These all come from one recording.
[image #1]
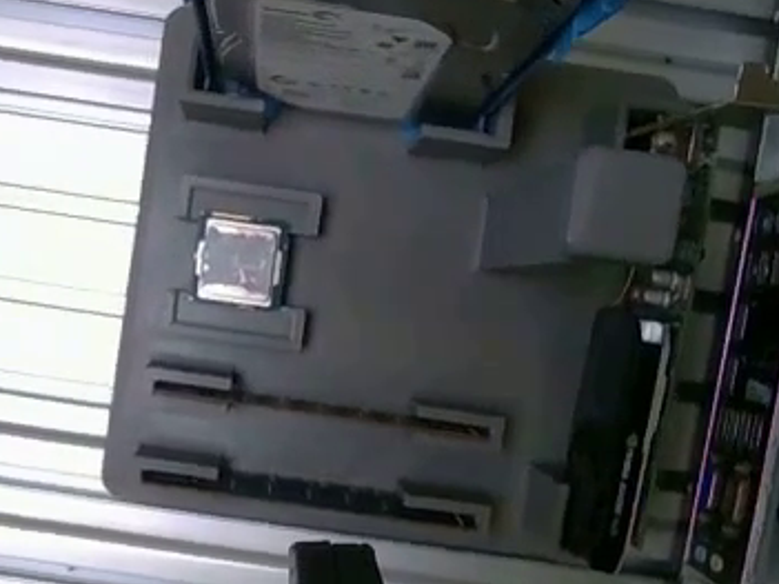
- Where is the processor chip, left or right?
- left
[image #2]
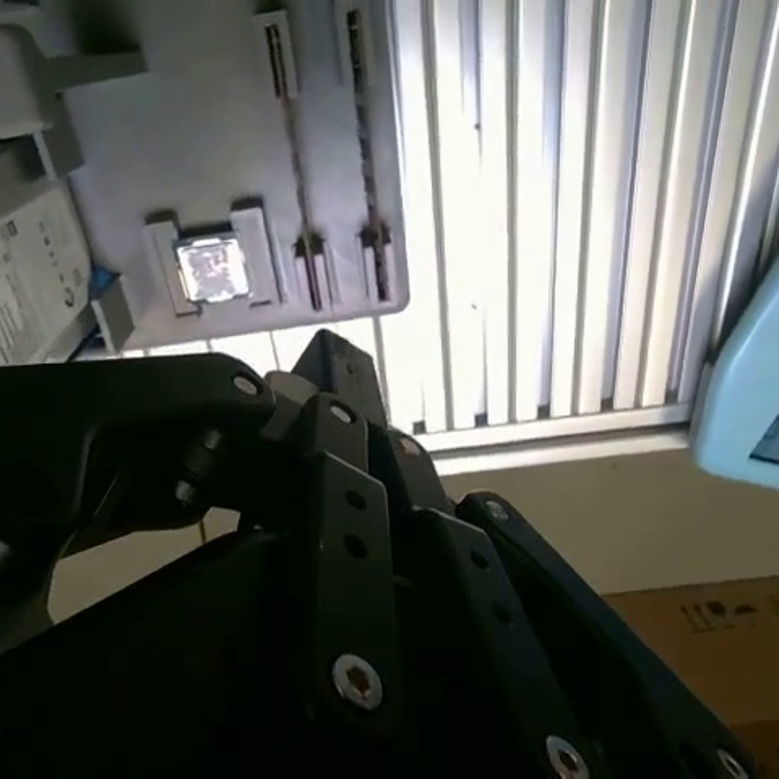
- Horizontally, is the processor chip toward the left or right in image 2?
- left
